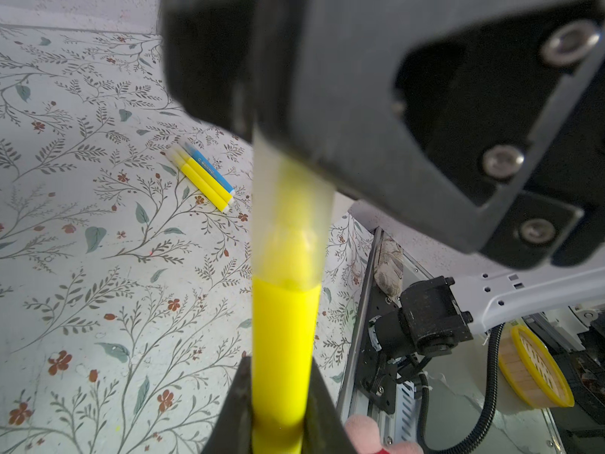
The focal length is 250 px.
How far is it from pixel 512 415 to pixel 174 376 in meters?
0.700

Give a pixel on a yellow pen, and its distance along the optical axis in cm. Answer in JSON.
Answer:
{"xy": [284, 334], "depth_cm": 5.8}

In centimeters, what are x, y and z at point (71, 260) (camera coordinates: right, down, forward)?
(-23.6, 3.2, 24.2)

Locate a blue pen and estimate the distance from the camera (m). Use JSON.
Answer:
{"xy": [211, 170], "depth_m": 0.408}

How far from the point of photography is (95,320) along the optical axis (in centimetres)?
22.9

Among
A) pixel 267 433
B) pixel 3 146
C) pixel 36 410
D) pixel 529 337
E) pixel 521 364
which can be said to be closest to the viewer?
pixel 267 433

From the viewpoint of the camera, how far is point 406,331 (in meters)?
0.394

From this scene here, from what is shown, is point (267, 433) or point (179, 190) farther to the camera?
point (179, 190)

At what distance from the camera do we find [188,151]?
41.4 cm

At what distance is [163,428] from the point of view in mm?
219

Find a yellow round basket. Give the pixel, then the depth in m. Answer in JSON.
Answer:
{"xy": [534, 366], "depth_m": 0.661}

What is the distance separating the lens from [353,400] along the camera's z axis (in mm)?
88

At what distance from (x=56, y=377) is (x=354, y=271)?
45.2 centimetres

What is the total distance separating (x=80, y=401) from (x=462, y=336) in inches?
16.32

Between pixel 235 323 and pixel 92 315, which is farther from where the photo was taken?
pixel 235 323

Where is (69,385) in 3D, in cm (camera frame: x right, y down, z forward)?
(-19.3, 12.3, 19.7)

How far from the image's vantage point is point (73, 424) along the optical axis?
0.188 metres

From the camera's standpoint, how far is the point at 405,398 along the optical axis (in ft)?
1.340

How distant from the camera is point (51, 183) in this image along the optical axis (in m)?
0.268

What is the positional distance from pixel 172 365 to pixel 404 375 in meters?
0.347

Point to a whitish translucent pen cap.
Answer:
(292, 227)
